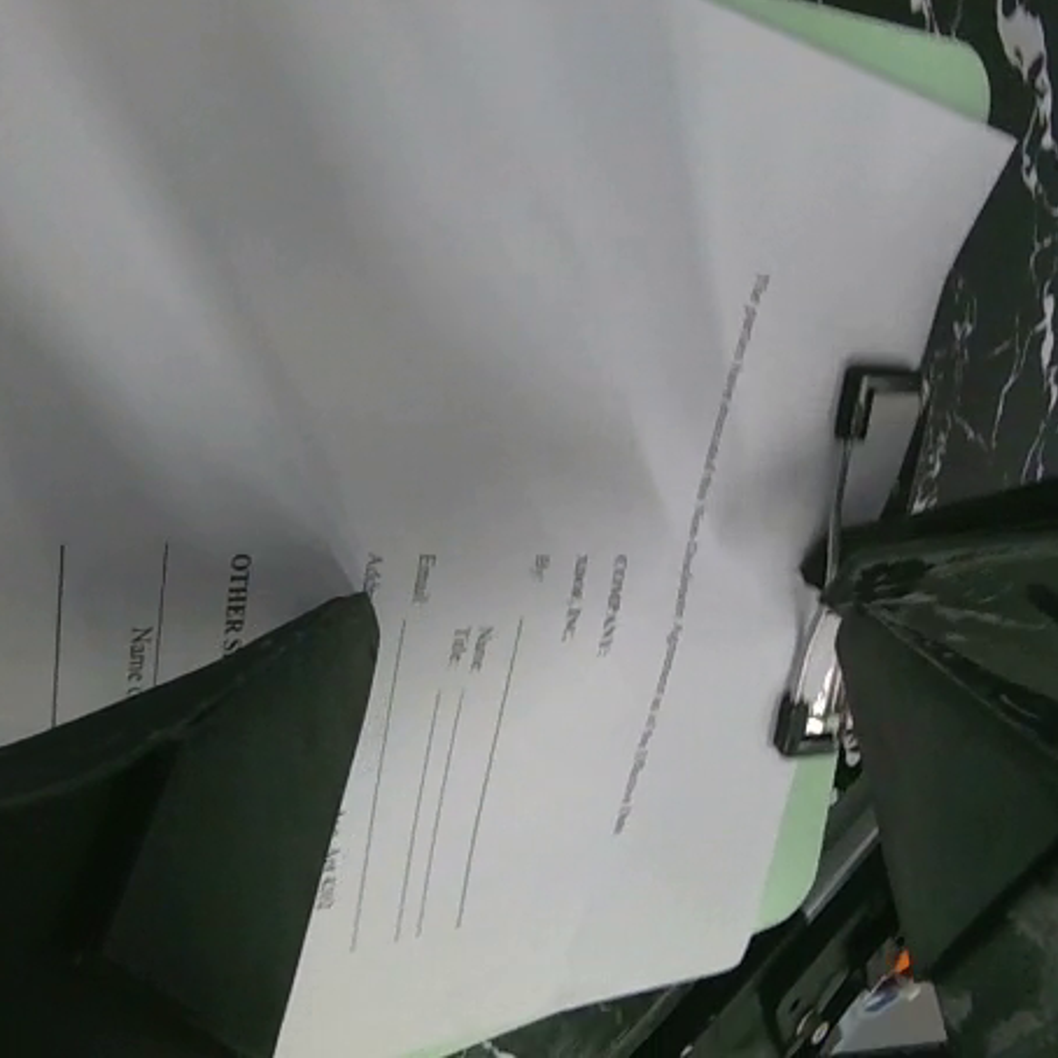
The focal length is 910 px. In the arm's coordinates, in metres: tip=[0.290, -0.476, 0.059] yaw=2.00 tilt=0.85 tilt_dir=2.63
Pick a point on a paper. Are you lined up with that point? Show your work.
Paper: at (441, 276)
Where the gripper would land, going straight down: (481, 554)
Offset right in the image ~ -0.005 m
Offset up in the image ~ 0.052 m
Image right, in the arm's axes = (cos(yaw), sin(yaw)) = (cos(2.00), sin(2.00)) = (-0.416, 0.909)
Image up, in the arm's axes = (-sin(yaw), cos(yaw)) = (-0.909, -0.416)
Move = offset right * image right + offset up * image up = -0.005 * (-0.416, 0.909) + 0.052 * (-0.909, -0.416) = (-0.045, -0.026) m
Target = tip + move = (0.290, -0.476) + (-0.045, -0.026) = (0.245, -0.502) m
Distance to move = sqrt((-0.045)**2 + (-0.026)**2) = 0.052 m
Lined up (within 0.02 m)? 0.052 >= 0.02, so no
